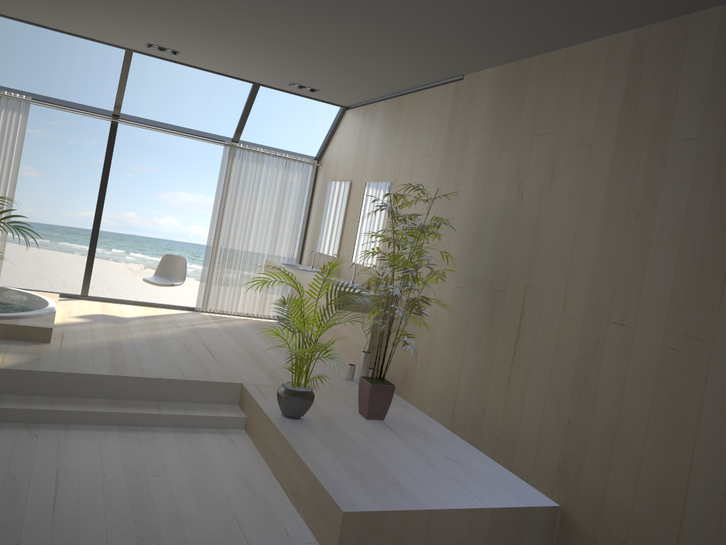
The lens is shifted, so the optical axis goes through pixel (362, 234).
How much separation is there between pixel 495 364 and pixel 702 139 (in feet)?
6.40

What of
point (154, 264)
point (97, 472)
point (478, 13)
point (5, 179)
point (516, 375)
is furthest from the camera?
point (154, 264)

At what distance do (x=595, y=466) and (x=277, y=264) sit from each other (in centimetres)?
453

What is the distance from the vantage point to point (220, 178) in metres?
7.54

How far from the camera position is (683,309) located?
3.05 metres

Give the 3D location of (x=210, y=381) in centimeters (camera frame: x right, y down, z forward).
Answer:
(-116, 111, 477)

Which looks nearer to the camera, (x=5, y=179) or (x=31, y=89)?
(x=5, y=179)

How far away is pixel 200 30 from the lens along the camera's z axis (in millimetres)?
5299

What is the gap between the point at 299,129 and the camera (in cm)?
1791

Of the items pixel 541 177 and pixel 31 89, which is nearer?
pixel 541 177

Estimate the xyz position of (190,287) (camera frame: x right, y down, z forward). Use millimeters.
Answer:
(-4816, 1476, 17509)

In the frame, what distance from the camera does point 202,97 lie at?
56.8 feet

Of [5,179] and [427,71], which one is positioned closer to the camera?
[427,71]

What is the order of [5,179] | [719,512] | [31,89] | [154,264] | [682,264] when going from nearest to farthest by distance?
[719,512], [682,264], [5,179], [31,89], [154,264]

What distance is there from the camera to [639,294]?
3.30 m

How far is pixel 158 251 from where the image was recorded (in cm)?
1721

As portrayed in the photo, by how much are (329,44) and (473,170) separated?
60.4 inches

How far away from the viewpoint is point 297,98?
17.9m

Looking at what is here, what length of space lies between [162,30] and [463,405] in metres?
4.05

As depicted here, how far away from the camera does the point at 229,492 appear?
356cm

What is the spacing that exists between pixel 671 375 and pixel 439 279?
87.5 inches

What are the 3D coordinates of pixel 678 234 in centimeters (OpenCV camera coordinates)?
(158, 0, 314)

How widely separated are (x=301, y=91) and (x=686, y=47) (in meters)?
4.53
